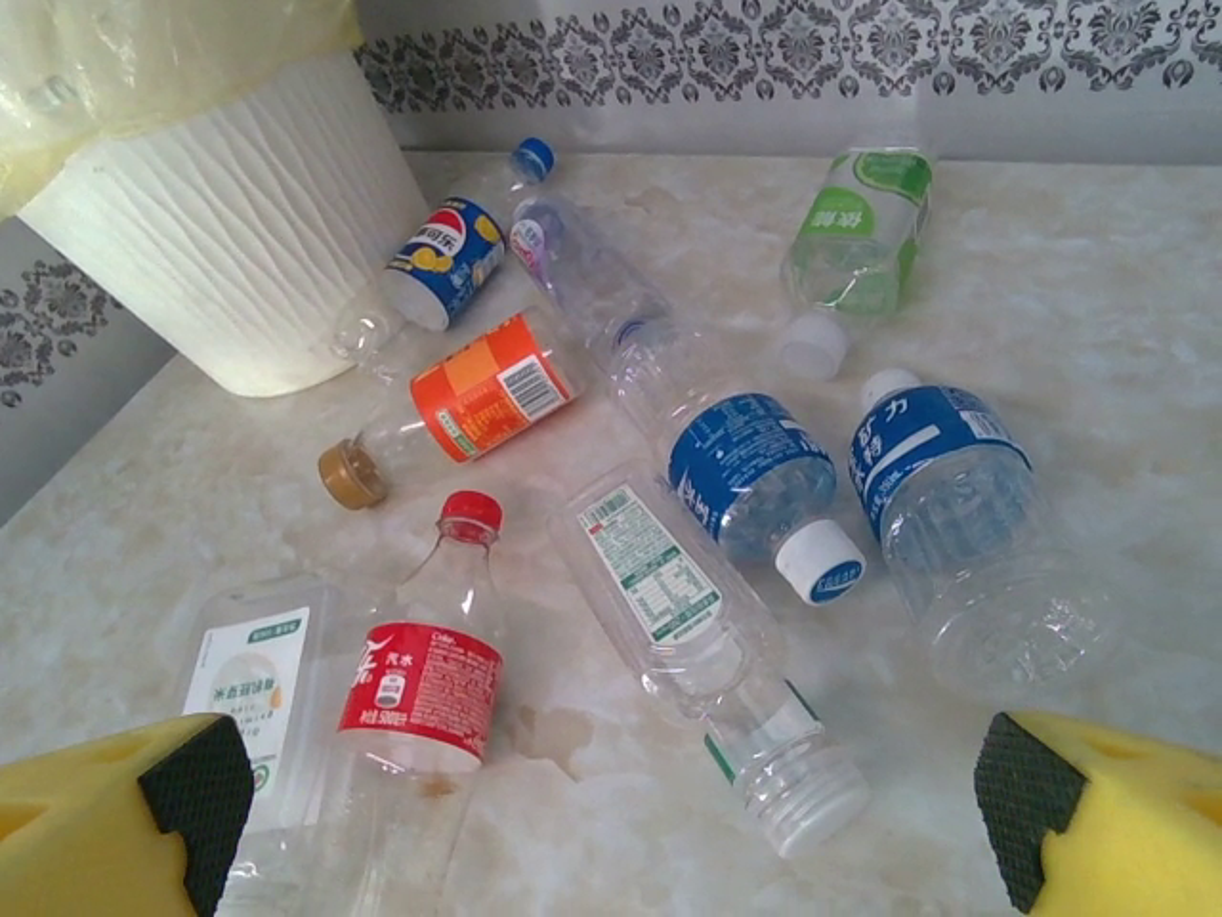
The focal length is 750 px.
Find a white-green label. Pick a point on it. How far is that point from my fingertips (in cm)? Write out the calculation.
Where the fingertips would meet: pixel (616, 750), depth ≈ 9.3 cm
White-green label: pixel (669, 591), depth ≈ 29.0 cm
Forward = object depth - fingertip depth = 29.0 - 9.3 = 19.7 cm
Right of the fingertips ≈ 2.2 cm
Down from the fingertips ≈ 1.3 cm
Distance = sqrt(forward^2 + right^2 + down^2) = sqrt(19.7^2 + 2.2^2 + 1.3^2) = 19.9 cm
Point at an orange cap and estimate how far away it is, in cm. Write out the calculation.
Pixel: (350, 476)
Edge pixels: (335, 445), (365, 506)
Size in pixels = sqrt((365 - 335)^2 + (506 - 445)^2) = 68 px
Real size ≈ 4.0 cm
Depth = focal length * real size / size in pixels = 750 * 4.0 / 68 = 44.1 cm
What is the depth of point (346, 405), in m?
0.529
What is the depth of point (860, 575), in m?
0.305
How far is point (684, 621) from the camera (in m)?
0.281
